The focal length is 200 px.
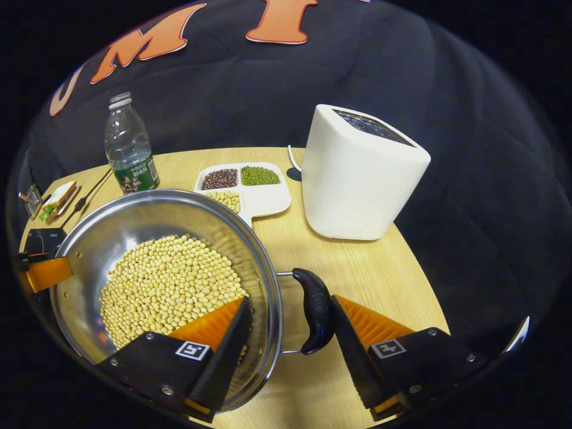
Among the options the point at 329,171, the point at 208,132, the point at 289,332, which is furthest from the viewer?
the point at 208,132

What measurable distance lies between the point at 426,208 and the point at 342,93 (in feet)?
1.72

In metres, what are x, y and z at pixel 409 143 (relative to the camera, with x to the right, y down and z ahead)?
(0.156, -0.103, 0.190)

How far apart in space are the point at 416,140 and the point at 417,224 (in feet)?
1.19

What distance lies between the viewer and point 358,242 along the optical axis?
0.846 ft

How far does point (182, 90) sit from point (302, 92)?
335mm

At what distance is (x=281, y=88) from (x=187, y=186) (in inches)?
15.23

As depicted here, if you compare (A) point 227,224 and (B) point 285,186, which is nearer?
(A) point 227,224

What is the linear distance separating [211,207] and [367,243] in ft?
0.71

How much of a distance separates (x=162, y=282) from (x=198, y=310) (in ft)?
0.17

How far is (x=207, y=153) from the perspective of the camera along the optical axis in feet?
1.42

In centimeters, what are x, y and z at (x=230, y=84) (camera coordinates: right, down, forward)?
(-14.8, -39.5, 38.0)

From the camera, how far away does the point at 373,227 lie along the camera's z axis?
23.2cm

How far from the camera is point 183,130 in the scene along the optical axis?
44.8 centimetres

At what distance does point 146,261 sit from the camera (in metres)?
0.17

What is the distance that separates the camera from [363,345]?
68mm

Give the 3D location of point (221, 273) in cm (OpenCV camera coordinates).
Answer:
(-6.4, 6.6, 17.5)

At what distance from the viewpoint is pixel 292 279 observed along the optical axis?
0.20m

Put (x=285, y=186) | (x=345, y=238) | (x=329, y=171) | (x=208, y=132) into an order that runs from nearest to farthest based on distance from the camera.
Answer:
(x=329, y=171) < (x=345, y=238) < (x=285, y=186) < (x=208, y=132)

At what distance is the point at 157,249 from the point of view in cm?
18.4

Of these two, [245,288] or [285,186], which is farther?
[285,186]

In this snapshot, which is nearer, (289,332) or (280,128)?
(289,332)

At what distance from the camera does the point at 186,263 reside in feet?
0.59
